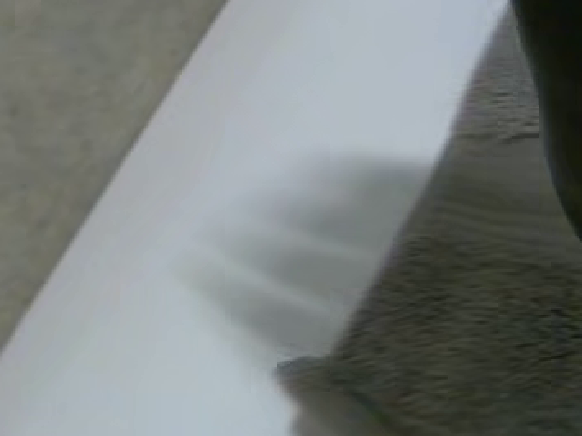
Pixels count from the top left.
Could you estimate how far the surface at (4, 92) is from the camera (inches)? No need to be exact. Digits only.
19

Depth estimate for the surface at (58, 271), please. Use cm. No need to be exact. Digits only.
52

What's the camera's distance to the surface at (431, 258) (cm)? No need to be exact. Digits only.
20

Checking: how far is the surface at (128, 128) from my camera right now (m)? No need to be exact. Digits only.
0.55

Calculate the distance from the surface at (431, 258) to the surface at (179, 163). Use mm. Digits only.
263

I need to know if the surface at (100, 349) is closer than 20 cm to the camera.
nope

